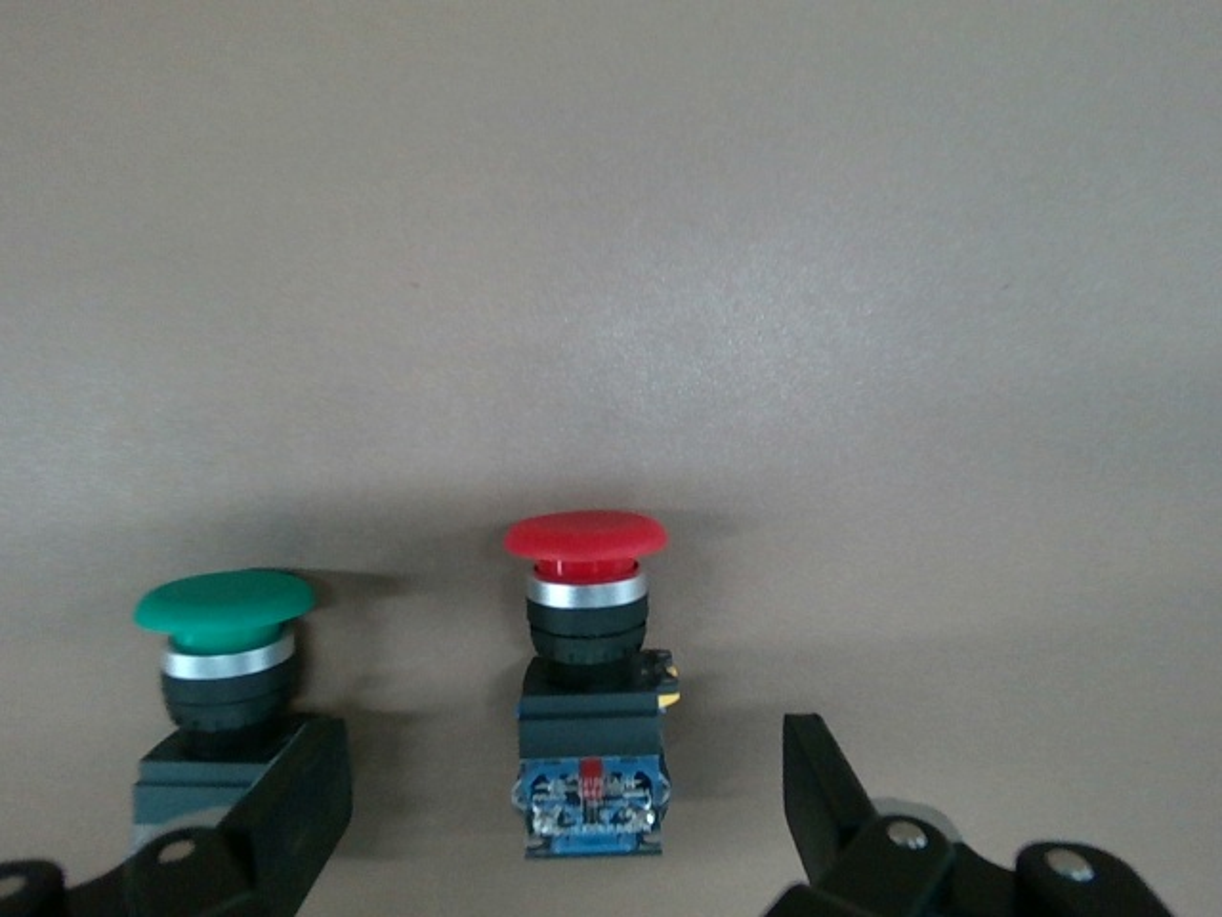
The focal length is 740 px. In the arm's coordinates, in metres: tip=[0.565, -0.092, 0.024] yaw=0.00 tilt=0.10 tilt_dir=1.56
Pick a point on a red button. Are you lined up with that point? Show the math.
Red button: at (585, 688)
Spot straight below the gripper: (568, 716)
Error right in the picture: about 0.003 m
Error up in the picture: about 0.005 m
Picture right, in the arm's axes = (cos(yaw), sin(yaw)) = (cos(0.00), sin(0.00)) = (1.000, 0.000)
Picture up, in the arm's axes = (-sin(yaw), cos(yaw)) = (0.000, 1.000)
Move = error right * picture right + error up * picture up = 0.003 * (1.000, 0.000) + 0.005 * (0.000, 1.000) = (0.003, 0.005) m
Goal = tip + move = (0.565, -0.092) + (0.003, 0.005) = (0.568, -0.087) m
Length of the move = sqrt(0.003^2 + 0.005^2) = 0.006 m
Lined up (within 0.02 m)? 0.006 < 0.02, so yes
